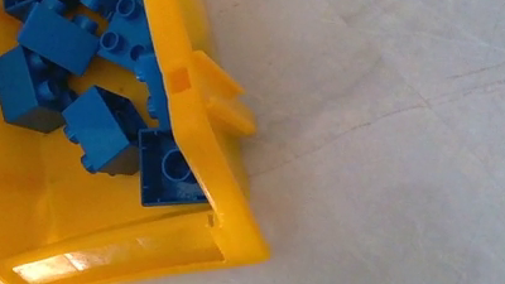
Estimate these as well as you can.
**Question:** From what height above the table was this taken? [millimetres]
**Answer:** The camera is at 205mm.

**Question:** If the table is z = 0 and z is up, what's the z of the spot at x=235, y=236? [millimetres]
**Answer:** Its height is 45mm.

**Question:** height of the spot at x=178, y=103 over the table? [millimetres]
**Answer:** Its height is 76mm.

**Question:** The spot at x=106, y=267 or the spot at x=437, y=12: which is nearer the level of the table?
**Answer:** It's the spot at x=437, y=12.

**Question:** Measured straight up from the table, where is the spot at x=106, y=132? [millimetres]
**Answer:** It's 34mm up.

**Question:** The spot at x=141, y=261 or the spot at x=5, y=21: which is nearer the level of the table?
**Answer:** The spot at x=5, y=21 is lower.

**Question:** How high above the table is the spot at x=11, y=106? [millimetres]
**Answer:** Its height is 34mm.

